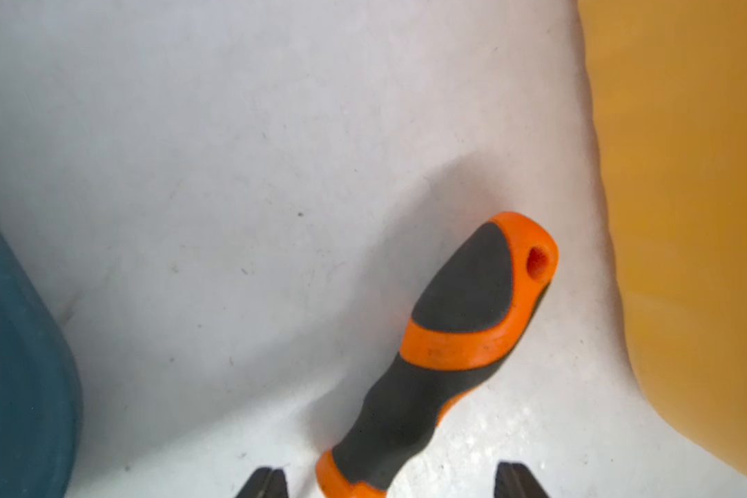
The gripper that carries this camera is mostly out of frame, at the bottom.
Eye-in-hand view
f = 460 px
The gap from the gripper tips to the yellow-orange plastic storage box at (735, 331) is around 8cm.
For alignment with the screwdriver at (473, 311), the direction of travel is right.
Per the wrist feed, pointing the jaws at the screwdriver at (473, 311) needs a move up.
